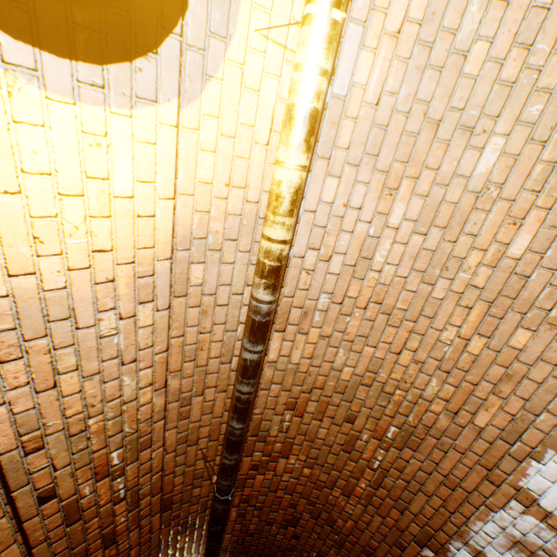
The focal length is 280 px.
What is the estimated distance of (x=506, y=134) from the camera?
153 cm

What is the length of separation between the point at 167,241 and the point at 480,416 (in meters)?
2.50

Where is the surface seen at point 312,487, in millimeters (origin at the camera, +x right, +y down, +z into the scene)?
(365, 2283, 3037)

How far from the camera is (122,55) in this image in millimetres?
987

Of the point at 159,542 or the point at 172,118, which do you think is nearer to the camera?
the point at 172,118

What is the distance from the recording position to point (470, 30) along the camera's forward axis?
139cm

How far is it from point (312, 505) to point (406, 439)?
1.55 m

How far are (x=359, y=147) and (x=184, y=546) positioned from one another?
4.56 meters

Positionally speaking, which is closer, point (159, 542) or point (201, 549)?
point (159, 542)

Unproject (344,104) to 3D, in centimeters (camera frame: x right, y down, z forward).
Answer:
(36, -94, 151)

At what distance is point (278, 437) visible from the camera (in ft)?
8.93

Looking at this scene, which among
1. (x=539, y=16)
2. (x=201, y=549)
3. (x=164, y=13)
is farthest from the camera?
(x=201, y=549)

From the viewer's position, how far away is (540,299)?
1.72 m

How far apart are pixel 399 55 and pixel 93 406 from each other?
250cm

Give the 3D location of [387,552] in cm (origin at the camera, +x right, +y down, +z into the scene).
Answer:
(115, 288, 293)

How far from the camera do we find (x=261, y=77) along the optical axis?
4.45ft

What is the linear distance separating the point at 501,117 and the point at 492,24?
43 centimetres

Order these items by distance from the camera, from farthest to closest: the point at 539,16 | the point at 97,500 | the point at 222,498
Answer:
the point at 222,498 → the point at 97,500 → the point at 539,16

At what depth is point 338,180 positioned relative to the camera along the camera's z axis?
5.53ft

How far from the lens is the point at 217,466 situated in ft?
9.05

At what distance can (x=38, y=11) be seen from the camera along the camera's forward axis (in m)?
0.82

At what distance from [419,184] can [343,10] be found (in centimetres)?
103
